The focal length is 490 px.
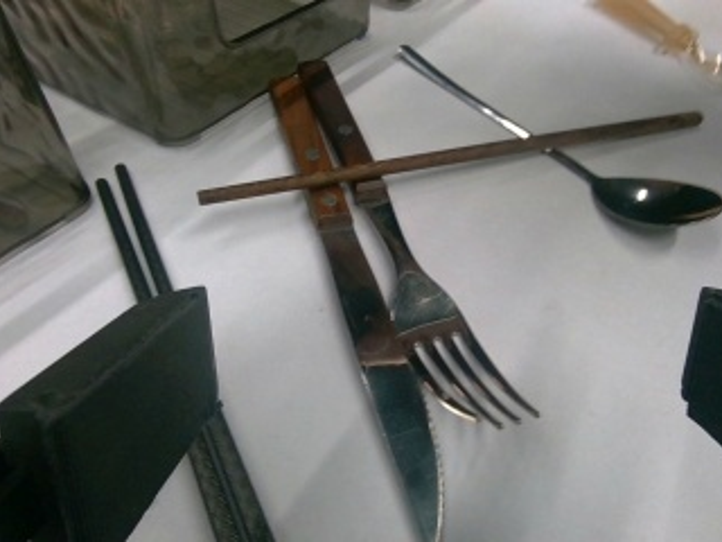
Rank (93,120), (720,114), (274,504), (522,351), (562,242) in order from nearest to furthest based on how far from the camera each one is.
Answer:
(274,504) < (522,351) < (562,242) < (93,120) < (720,114)

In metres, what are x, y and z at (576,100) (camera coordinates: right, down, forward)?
(0.117, -0.092, 0.255)

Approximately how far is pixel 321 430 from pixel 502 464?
5.1 centimetres

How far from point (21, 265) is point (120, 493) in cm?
13.7

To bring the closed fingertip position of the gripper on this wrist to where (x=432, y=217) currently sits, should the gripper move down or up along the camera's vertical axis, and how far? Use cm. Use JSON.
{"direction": "up", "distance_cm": 2.8}

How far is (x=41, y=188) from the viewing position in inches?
6.74

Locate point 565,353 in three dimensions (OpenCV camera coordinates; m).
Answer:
(0.067, 0.027, 0.155)

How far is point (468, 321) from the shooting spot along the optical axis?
162 mm

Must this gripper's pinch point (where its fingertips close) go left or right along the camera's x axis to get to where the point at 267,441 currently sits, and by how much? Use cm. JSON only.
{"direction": "left", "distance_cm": 4.5}

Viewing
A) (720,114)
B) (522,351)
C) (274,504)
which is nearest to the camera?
(274,504)

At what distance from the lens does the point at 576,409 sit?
14.2 cm

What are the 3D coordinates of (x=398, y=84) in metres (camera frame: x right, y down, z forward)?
(0.020, -0.097, 0.255)

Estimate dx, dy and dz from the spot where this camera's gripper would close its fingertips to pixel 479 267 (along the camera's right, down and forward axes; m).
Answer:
(0.024, -0.009, 0.065)

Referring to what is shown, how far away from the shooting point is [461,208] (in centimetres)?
19.7

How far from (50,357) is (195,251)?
53 millimetres

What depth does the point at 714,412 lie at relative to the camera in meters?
0.07

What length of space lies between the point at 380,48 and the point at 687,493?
255mm

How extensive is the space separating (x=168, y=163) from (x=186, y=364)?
147 millimetres

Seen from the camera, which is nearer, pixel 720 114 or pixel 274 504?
pixel 274 504

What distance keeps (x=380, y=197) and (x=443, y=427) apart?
0.09 meters

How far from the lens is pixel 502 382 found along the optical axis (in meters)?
0.14

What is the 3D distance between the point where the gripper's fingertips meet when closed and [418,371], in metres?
0.04

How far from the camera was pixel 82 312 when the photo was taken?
6.32 inches

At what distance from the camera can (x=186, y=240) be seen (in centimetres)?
18.1

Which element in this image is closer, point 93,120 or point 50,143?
point 50,143

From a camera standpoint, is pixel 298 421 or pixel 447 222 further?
pixel 447 222

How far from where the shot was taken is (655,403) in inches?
5.66
